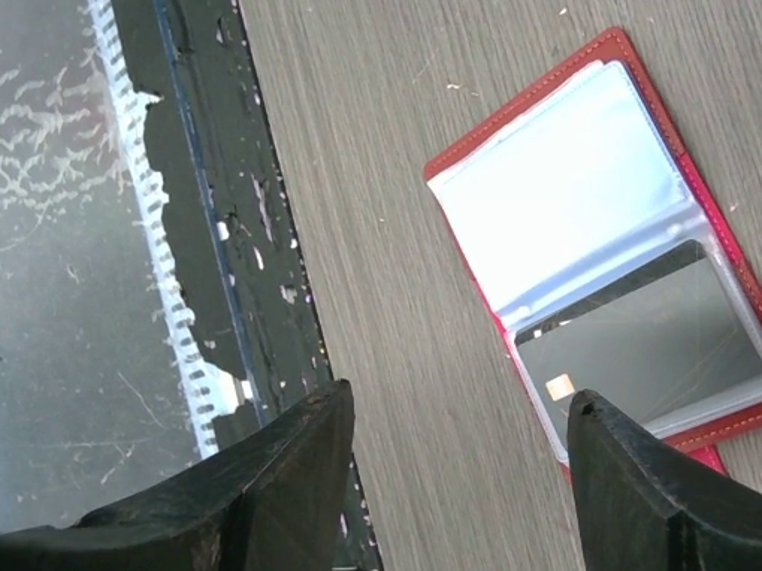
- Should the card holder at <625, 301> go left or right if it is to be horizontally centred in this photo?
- Left
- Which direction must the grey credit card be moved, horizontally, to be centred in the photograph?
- Left
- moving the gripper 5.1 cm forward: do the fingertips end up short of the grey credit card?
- Yes
